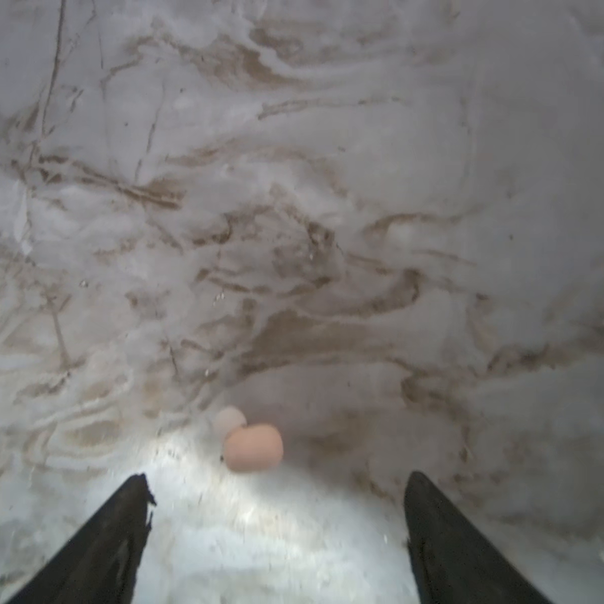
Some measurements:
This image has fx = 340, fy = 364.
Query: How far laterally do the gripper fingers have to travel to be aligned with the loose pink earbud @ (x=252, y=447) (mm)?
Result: left 7 millimetres
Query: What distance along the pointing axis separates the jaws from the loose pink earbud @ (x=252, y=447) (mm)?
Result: 21 millimetres
